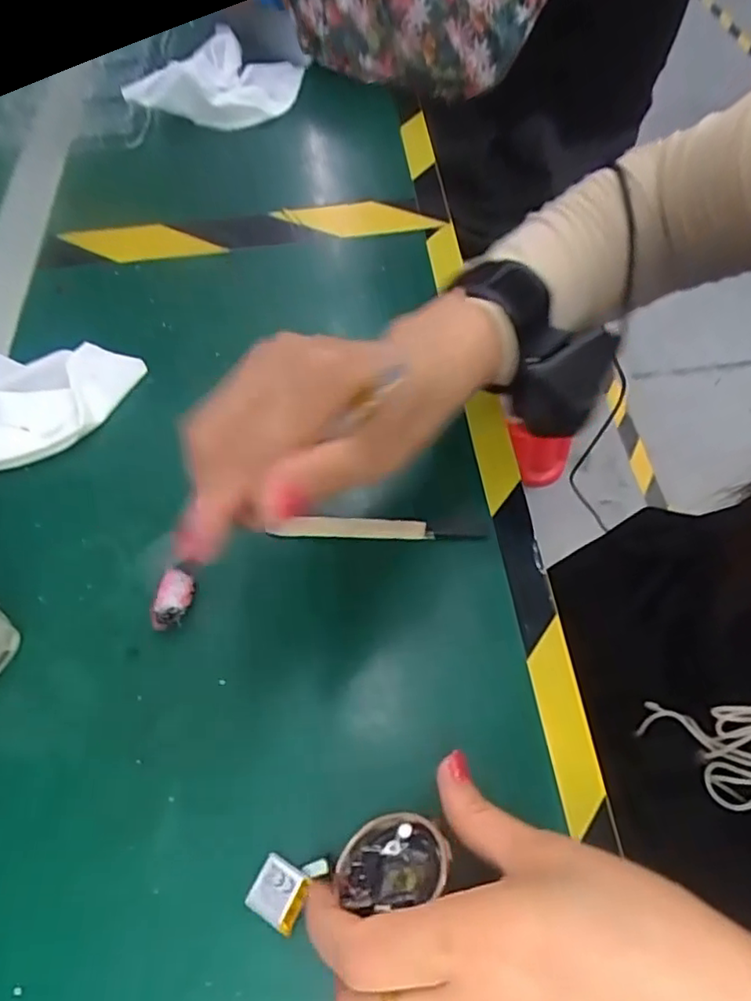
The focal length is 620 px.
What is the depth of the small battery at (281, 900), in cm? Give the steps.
Edges: (294, 866), (265, 922)
Real size ≈ 2.4 cm
Size in pixels = √((294 - 265)² + (922 - 866)²) = 63 px
Distance from the camera = focal length · real size / size in pixels = 620 · 2.4 / 63 = 23.6 cm
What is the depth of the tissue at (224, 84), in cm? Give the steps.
Edges: (121, 91), (304, 67)
Real size ≈ 16.2 cm
Size in pixels = √((304 - 121)² + (91 - 67)²) = 185 px
Distance from the camera = focal length · real size / size in pixels = 620 · 16.2 / 185 = 54.3 cm
